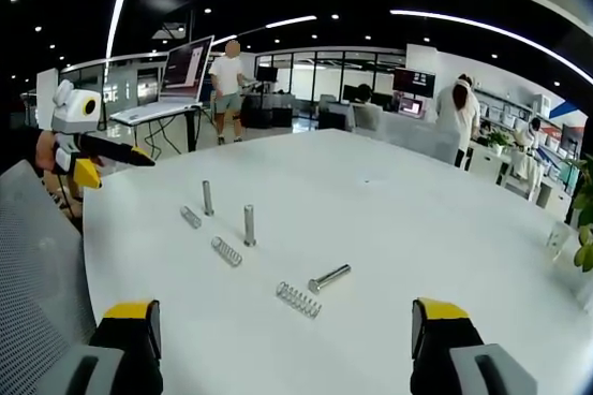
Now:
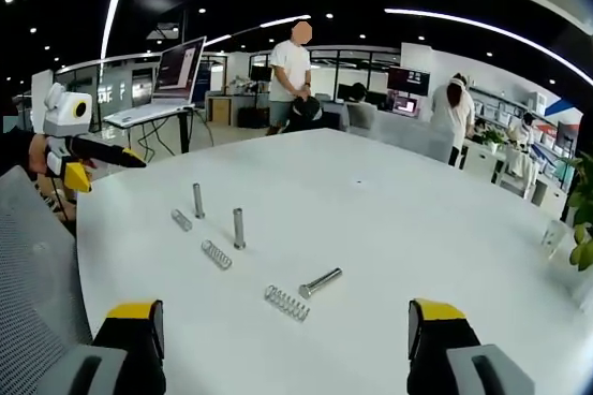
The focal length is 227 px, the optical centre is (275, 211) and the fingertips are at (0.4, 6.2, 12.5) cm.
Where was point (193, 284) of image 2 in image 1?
[202, 281]
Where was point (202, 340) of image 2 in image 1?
[210, 337]
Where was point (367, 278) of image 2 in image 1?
[373, 275]
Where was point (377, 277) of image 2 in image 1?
[384, 274]
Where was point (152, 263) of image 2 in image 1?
[160, 260]
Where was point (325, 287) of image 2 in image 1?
[333, 282]
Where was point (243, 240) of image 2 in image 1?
[254, 238]
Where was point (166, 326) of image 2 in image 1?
[166, 324]
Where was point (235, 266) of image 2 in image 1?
[245, 263]
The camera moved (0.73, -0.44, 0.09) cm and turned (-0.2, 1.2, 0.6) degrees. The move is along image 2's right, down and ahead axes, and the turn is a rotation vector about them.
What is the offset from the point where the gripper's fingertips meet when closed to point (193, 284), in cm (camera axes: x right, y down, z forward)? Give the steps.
Same point in image 1: (202, 281)
Lens distortion: small
Corrected for the turn = (202, 281) rotated by (0.2, -1.2, -0.6) degrees = (198, 281)
Shift in x = 198 − 193 = 5 px, too small to triangulate
Estimated depth ≈ 25.3 cm
Right of the camera ≈ -10.0 cm
Down from the camera ≈ 8.9 cm
Offset = (right, down, depth) − fingertips = (-10.0, 8.9, 25.3) − (0.4, 6.2, 12.5) = (-10.4, 2.7, 12.8) cm
Between the fingers? no
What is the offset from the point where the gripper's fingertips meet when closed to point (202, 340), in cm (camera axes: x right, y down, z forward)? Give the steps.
Same point in image 1: (210, 337)
Lens distortion: too large to triangulate
Estimated depth ≈ 18.7 cm
Right of the camera ≈ -7.2 cm
Down from the camera ≈ 12.6 cm
Offset = (right, down, depth) − fingertips = (-7.2, 12.6, 18.7) − (0.4, 6.2, 12.5) = (-7.6, 6.4, 6.2) cm
Between the fingers? no
